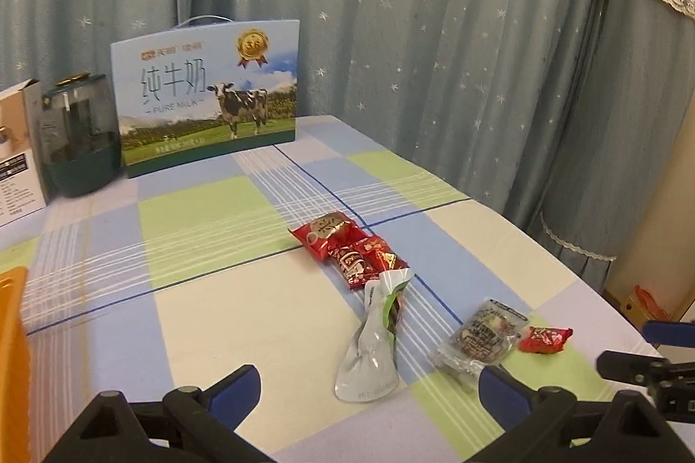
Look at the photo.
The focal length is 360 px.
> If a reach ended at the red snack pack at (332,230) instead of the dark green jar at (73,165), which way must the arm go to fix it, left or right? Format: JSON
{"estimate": "left"}
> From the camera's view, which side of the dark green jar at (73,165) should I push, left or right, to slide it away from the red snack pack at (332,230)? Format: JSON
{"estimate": "right"}
